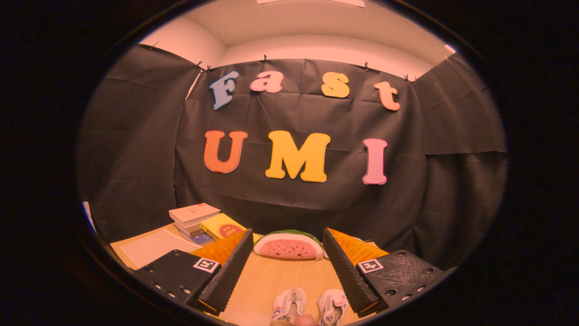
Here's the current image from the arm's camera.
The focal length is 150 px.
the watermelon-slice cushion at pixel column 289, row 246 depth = 0.50 meters
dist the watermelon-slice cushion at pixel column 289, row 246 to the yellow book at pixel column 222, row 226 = 0.33 meters
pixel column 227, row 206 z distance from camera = 0.84 meters
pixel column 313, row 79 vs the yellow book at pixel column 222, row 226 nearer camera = The yellow book at pixel column 222, row 226
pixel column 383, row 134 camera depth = 0.76 meters
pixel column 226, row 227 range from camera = 0.59 meters
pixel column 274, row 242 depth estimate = 0.50 meters
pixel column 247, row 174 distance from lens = 0.85 meters
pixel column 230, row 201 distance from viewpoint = 0.84 meters
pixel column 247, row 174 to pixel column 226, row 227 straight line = 0.38 meters
